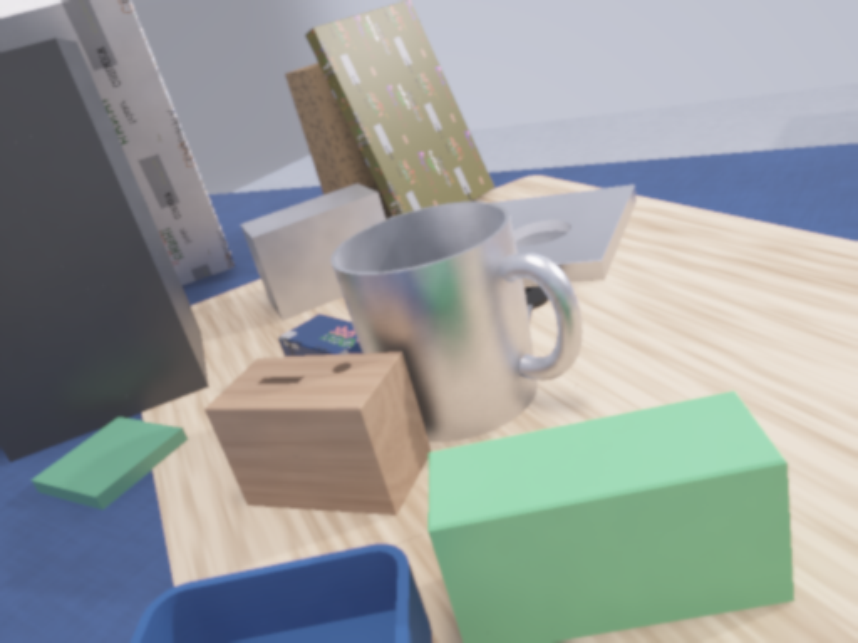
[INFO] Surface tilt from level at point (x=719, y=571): 90 degrees
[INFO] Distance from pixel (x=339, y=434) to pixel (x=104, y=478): 5.5 inches
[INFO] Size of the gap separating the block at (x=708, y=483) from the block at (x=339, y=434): 1.6 inches
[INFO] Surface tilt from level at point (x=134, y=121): 57 degrees
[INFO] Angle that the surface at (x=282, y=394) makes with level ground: 0 degrees
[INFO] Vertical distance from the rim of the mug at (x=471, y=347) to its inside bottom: 2.8 inches
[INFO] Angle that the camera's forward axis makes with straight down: 66 degrees
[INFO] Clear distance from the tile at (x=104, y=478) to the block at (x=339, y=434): 2.6 inches
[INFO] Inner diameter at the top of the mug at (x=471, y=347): 2.8 inches
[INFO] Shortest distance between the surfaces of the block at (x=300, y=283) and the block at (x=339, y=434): 6.2 inches
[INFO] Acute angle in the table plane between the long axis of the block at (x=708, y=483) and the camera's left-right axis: 0 degrees
